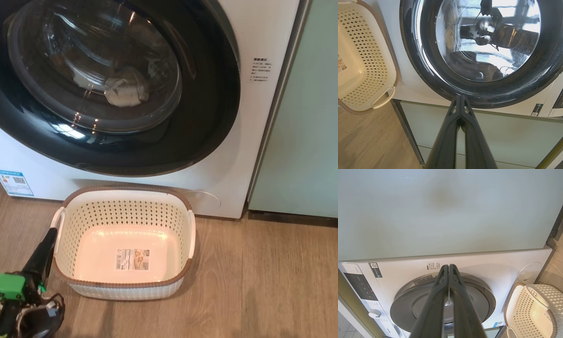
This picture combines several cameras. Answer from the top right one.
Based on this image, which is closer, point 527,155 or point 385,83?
point 385,83

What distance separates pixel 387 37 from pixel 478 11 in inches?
13.07

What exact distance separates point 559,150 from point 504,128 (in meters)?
0.265

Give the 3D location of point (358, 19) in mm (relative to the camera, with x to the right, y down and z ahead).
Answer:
(-296, -209, 372)

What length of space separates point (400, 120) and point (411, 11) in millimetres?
640

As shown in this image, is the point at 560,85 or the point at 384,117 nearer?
the point at 560,85

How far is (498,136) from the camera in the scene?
550 millimetres

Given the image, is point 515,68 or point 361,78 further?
point 361,78

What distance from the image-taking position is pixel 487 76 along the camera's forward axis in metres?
0.403

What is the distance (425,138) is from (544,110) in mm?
674

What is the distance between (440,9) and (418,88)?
325 millimetres

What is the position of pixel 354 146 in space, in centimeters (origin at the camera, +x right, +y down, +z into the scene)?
(-39.4, 25.6, 48.9)

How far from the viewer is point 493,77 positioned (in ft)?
1.304

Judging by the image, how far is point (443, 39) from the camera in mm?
386

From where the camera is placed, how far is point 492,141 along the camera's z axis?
1.923 ft

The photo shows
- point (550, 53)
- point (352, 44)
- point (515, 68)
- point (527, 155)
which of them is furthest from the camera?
point (527, 155)

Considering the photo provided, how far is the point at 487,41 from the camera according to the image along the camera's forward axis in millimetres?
355

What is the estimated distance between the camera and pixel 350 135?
470 millimetres

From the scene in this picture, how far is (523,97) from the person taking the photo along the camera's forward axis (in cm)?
35.9

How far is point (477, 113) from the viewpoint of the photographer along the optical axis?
1.655 feet

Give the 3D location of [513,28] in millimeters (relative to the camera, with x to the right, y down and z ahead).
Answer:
(186, -166, 314)

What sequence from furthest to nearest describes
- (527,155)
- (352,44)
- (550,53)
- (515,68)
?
(527,155) > (352,44) > (515,68) > (550,53)

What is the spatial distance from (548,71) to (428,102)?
477 mm
